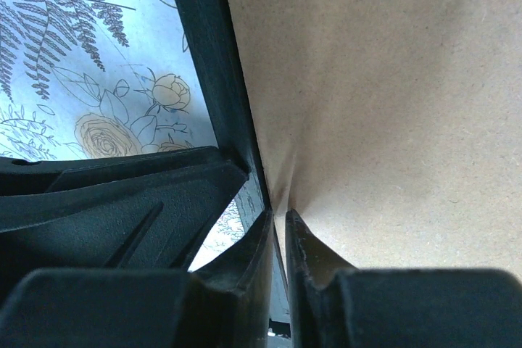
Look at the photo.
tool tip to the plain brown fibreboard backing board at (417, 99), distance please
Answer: I estimate 7.8 centimeters.
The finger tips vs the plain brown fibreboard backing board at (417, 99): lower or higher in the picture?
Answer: The finger tips are lower in the picture.
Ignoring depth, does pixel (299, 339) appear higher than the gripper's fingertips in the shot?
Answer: No.
